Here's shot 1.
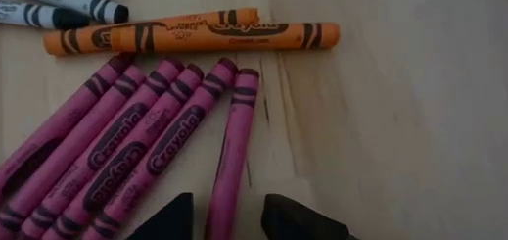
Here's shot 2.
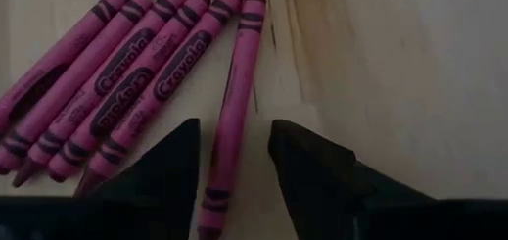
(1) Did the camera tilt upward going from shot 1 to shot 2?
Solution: No.
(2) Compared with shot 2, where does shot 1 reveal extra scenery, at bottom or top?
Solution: Top.
